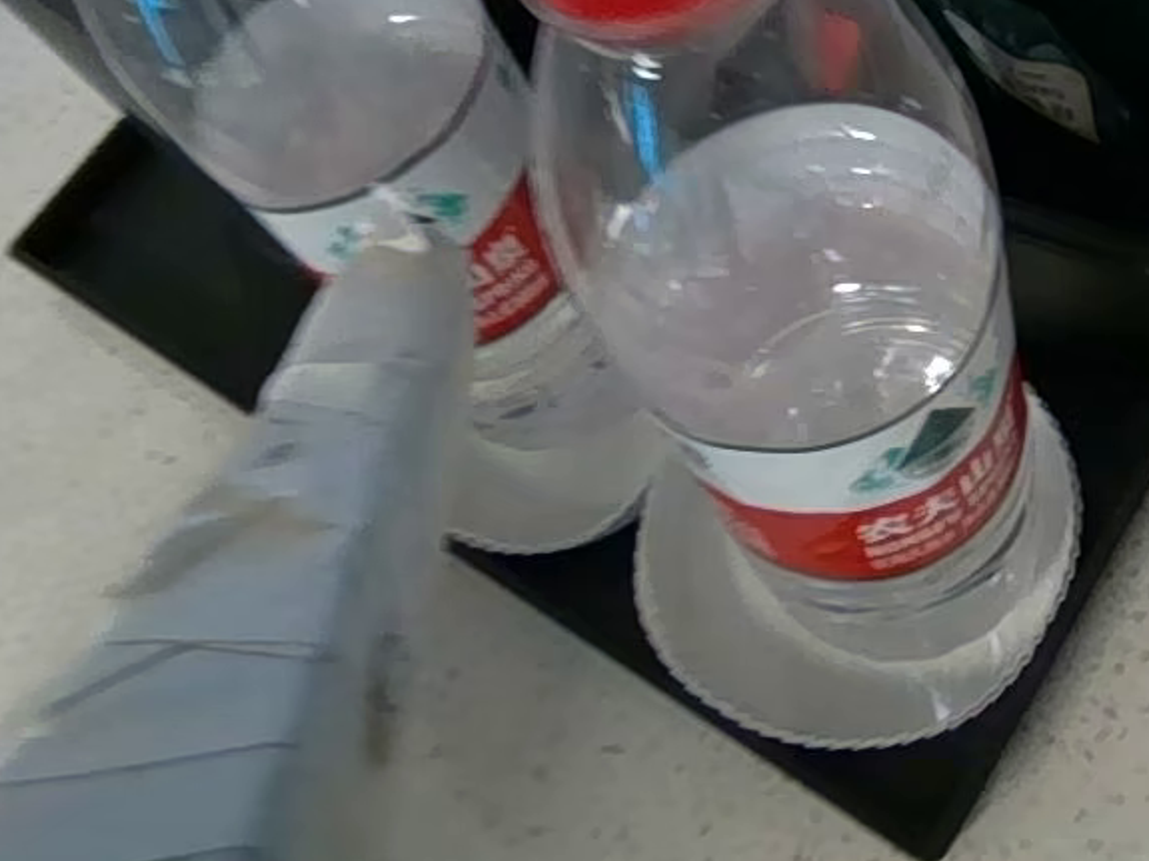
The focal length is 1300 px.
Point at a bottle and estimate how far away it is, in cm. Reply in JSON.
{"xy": [760, 152], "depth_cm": 15.6}
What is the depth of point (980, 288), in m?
0.183
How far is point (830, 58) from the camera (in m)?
0.154
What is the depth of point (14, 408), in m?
0.414
